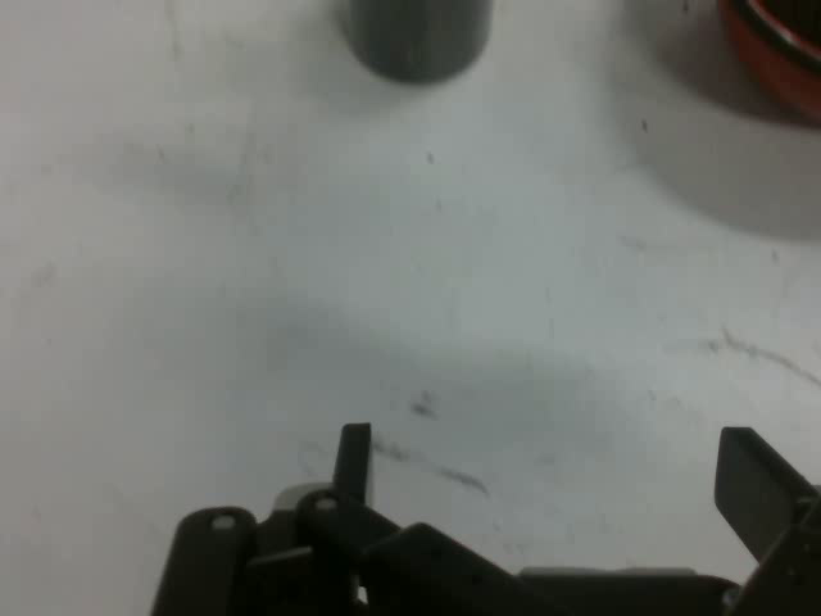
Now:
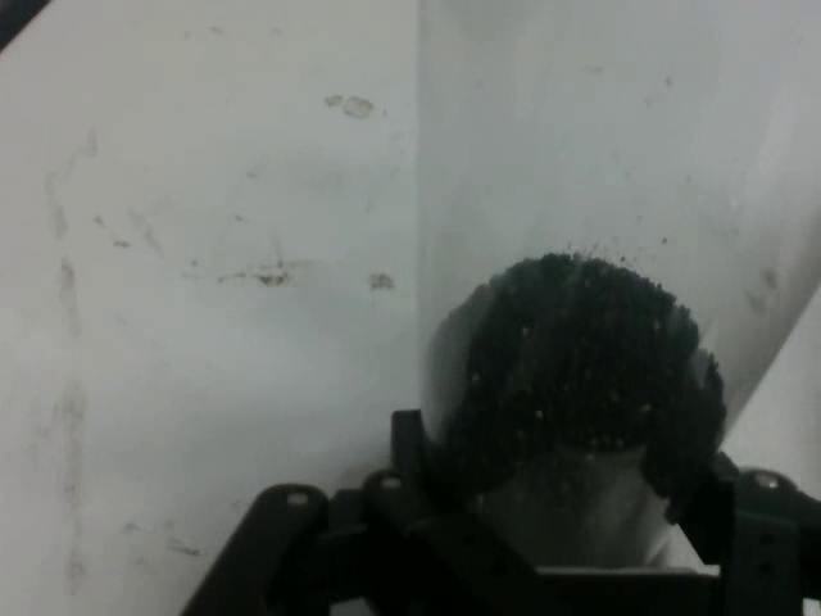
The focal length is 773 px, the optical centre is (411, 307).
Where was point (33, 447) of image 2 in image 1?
out of view
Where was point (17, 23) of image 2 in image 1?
out of view
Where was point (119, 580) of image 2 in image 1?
[199, 59]
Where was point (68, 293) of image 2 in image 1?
out of view
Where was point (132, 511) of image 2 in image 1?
[203, 27]
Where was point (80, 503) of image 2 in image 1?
[173, 22]
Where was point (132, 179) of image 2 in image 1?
out of view
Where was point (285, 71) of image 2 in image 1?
out of view
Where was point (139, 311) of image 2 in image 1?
out of view
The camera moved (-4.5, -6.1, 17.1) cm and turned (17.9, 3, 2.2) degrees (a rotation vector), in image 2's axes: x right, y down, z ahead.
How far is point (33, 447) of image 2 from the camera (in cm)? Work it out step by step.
Match in image 1: out of view, so can't triangulate
Depth by eye ≈ 21.1 cm
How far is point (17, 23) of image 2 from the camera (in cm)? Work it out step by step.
Match in image 1: out of view, so can't triangulate
Depth by eye ≈ 34.7 cm
